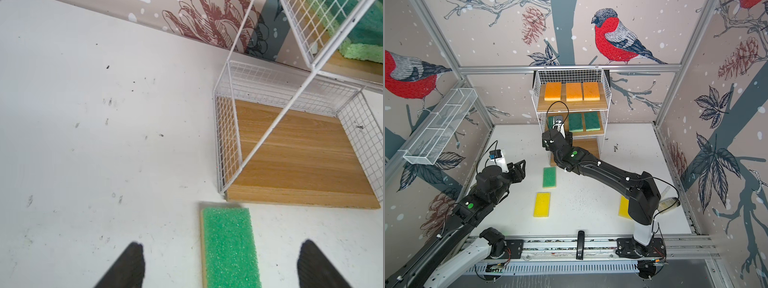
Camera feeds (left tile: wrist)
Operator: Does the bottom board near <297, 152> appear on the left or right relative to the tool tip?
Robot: right
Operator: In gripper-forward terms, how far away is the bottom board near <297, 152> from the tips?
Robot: 31.2cm
